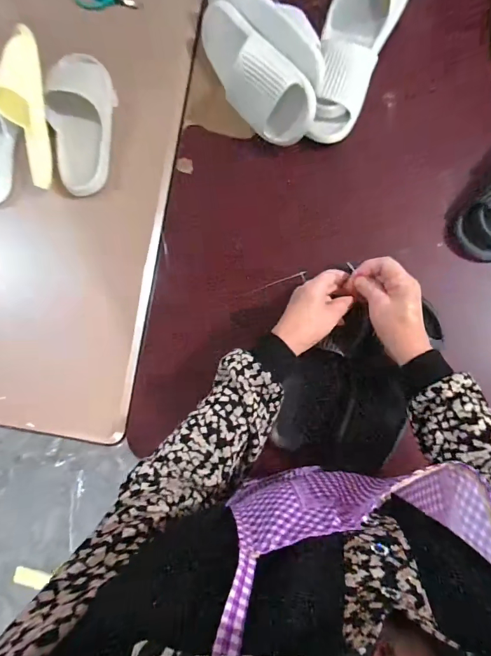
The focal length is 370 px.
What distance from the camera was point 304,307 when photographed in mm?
440

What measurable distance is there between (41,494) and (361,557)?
4.886ft

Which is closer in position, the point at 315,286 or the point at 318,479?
the point at 318,479

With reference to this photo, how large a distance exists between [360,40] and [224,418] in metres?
0.604

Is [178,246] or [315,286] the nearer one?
[315,286]

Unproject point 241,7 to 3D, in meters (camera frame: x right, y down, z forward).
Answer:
(-0.006, -0.502, 0.588)

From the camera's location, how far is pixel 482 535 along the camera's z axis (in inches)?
9.99

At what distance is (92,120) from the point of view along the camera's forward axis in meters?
0.659

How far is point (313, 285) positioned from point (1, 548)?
1632 millimetres

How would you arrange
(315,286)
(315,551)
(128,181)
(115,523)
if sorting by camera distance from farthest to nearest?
1. (128,181)
2. (315,286)
3. (315,551)
4. (115,523)

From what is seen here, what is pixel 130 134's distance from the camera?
68.7 centimetres

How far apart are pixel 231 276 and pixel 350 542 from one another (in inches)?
19.86

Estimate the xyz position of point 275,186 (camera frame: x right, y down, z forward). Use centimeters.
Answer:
(5.3, -25.3, 67.1)

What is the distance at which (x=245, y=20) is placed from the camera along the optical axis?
22.89 inches

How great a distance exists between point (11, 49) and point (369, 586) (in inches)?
32.88

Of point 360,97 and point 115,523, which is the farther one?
point 360,97

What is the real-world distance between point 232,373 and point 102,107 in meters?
0.570

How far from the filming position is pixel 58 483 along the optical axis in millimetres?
1378

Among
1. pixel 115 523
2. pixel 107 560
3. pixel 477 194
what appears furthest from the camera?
pixel 477 194

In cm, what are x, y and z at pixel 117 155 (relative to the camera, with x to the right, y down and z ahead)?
(-23.3, -31.4, 68.4)

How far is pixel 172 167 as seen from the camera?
2.180 feet

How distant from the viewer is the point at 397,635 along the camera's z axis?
18.9 centimetres

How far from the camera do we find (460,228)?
1.881 ft
